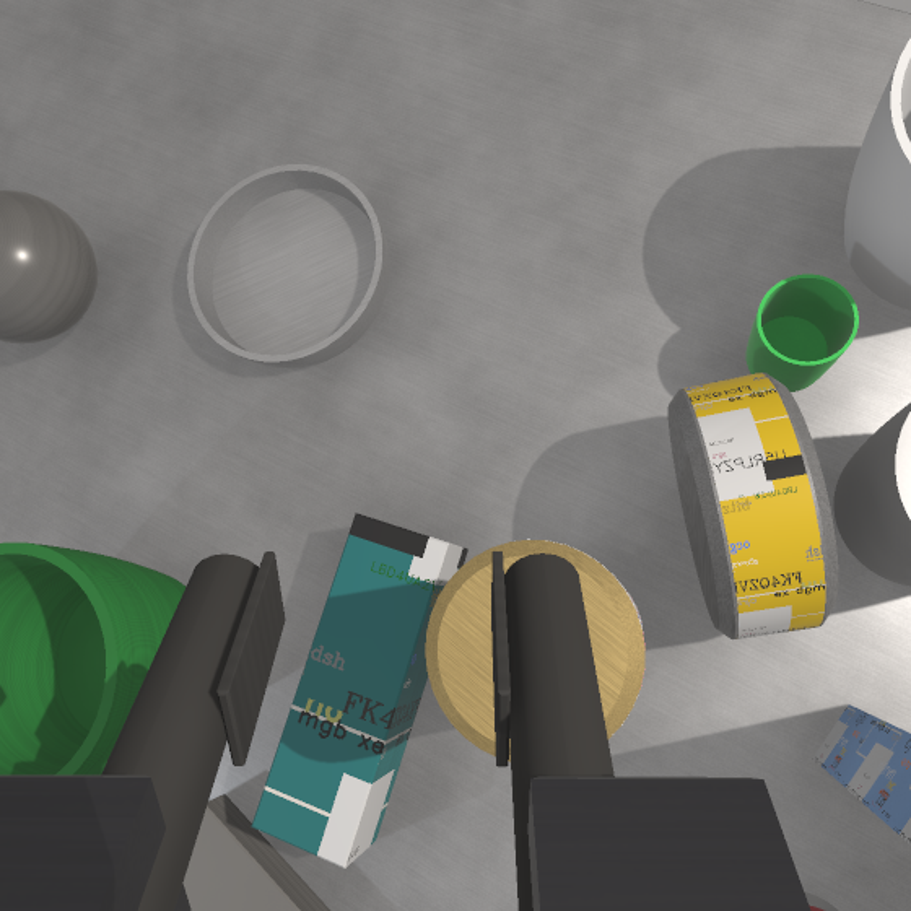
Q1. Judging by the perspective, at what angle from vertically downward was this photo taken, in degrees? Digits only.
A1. 16

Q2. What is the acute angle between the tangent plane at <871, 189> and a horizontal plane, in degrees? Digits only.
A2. 88

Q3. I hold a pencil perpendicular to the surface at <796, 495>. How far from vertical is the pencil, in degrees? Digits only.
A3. 6

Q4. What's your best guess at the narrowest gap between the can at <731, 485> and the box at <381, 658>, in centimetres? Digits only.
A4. 8.6

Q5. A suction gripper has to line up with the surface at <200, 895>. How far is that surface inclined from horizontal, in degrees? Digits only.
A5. 0

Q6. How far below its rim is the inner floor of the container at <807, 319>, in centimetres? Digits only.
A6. 3.7

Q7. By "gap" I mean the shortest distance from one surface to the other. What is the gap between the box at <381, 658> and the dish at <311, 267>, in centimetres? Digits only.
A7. 7.4

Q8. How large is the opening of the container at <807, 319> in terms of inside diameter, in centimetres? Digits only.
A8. 3.0

